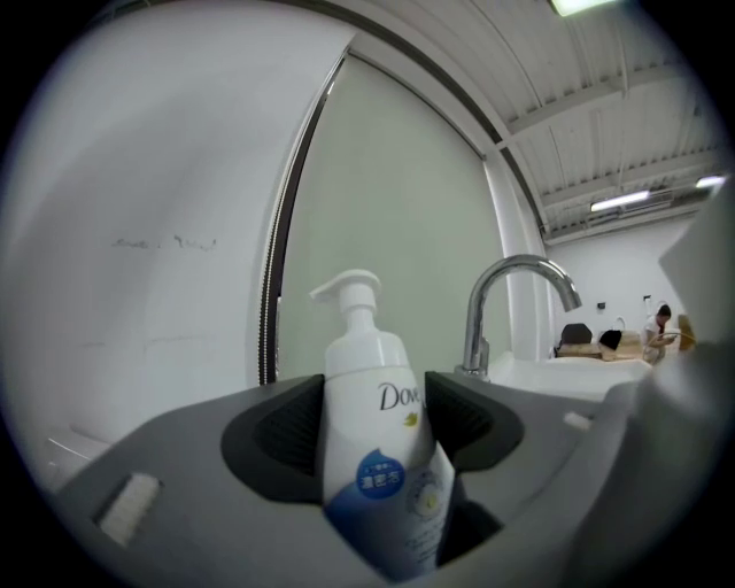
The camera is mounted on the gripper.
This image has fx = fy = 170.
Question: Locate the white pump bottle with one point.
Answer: (x=371, y=424)

